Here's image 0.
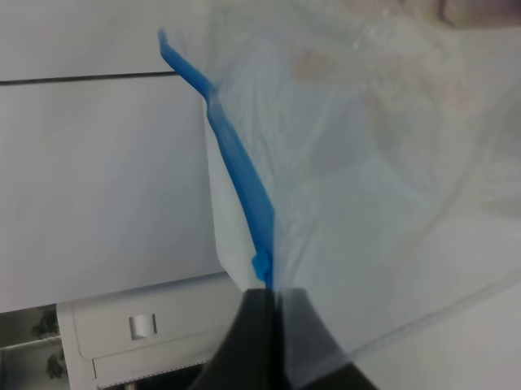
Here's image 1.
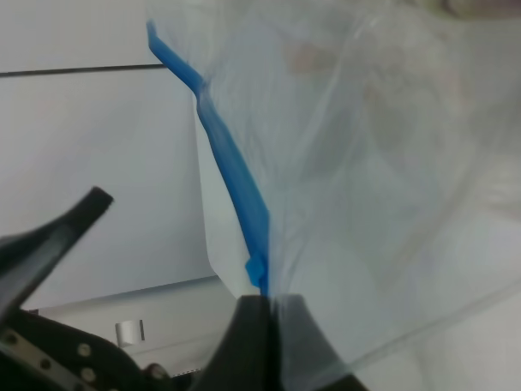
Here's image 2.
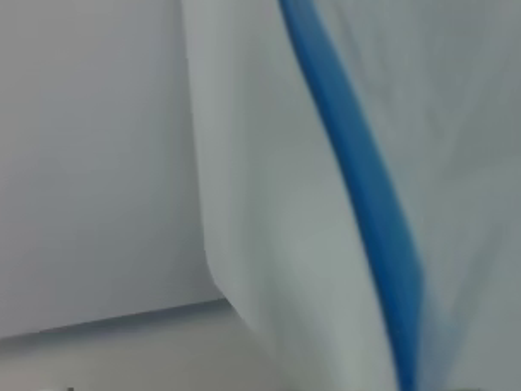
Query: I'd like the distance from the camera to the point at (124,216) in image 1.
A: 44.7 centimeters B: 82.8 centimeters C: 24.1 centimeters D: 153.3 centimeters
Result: B
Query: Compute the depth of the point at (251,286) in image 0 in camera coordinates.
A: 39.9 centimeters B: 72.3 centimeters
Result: B
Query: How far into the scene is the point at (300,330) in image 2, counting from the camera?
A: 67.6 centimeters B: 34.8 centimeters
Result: A
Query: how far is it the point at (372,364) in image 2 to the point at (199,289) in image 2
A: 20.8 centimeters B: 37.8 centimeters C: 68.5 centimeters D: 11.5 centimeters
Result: B
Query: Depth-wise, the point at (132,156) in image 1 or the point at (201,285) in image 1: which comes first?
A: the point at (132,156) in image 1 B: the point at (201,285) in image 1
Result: A
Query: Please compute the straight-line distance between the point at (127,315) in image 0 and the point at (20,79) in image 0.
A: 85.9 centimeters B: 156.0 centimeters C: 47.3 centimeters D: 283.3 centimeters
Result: A
